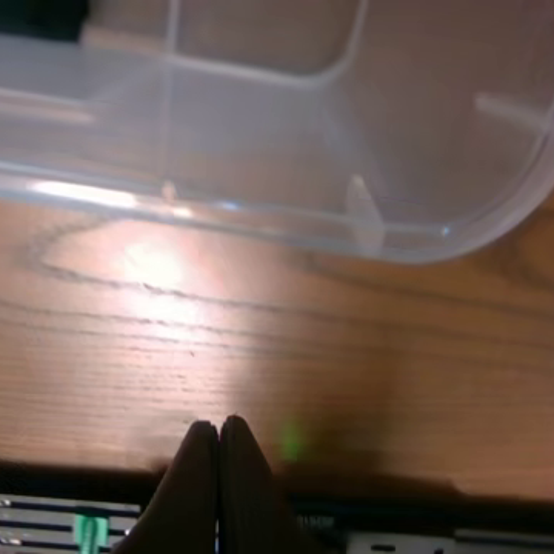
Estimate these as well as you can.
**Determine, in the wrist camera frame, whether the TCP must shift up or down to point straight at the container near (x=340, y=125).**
Up

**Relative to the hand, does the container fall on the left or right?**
Right

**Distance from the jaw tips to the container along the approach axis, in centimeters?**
15.6 cm

